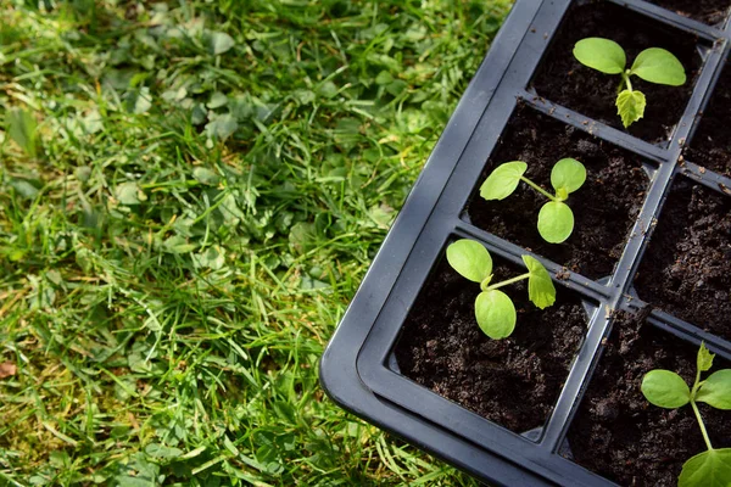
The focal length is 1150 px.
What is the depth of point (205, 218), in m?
0.441
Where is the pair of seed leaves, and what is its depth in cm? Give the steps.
Position in the image: (641, 68)
Edges: (574, 49), (679, 85)
Span in the image = √((679 - 574)² + (85 - 49)²) = 111 px
True span ≈ 3.6 cm
Distance = focal length · true span / span in the image = 1150 · 3.6 / 111 = 37.3 cm
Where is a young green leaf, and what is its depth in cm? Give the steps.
Position in the image: (659, 67)
Edges: (635, 60), (685, 76)
Span in the image = √((685 - 635)² + (76 - 60)²) = 52 px
True span ≈ 1.7 cm
Distance = focal length · true span / span in the image = 1150 · 1.7 / 52 = 37.6 cm
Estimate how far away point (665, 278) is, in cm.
36.4
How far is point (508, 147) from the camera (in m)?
0.379
